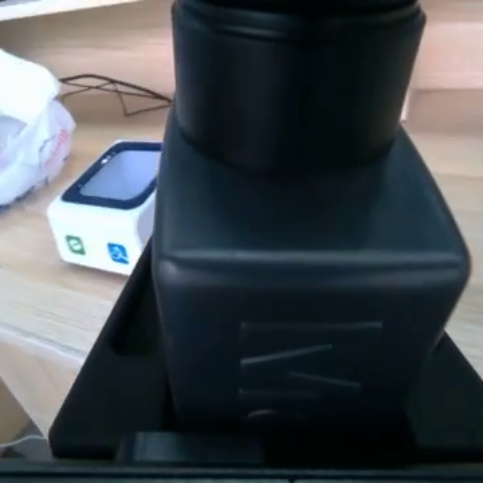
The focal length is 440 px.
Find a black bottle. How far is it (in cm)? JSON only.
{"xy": [311, 263], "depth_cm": 5.2}
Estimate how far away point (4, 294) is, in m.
0.376
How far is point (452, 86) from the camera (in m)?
0.525
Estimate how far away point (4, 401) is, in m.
1.292
